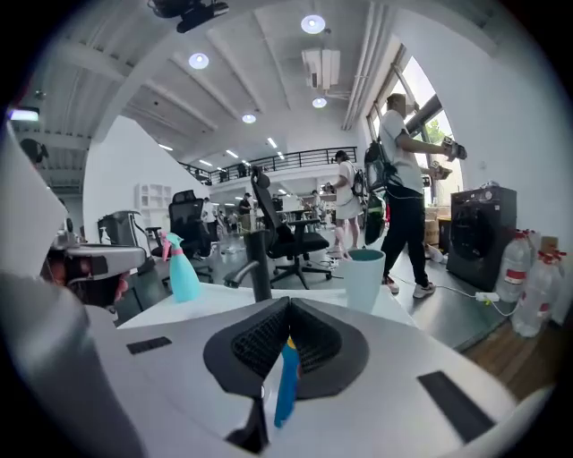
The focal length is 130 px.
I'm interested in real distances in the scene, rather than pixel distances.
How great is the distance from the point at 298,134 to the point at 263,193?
19.898 feet

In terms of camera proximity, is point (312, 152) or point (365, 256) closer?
point (365, 256)

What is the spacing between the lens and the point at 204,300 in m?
0.315

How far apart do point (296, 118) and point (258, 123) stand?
187.4 cm

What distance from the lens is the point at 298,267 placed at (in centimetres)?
126.6

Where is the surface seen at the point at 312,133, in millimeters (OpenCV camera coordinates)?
(1069, -4532, 5441)

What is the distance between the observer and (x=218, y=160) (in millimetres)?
6331

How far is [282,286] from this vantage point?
1285 mm

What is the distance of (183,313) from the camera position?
0.846 feet

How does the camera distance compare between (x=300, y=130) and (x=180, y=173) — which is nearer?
(x=180, y=173)

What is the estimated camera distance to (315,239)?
3.693 feet

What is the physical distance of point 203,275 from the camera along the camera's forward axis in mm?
1495

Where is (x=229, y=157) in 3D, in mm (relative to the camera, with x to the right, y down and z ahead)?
(-3154, -3870, 6272)

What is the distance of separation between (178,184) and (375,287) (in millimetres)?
4957

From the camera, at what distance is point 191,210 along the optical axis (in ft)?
5.044

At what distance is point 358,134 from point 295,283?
6.502 m

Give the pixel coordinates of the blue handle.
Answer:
[287,380]

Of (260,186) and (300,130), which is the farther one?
(300,130)
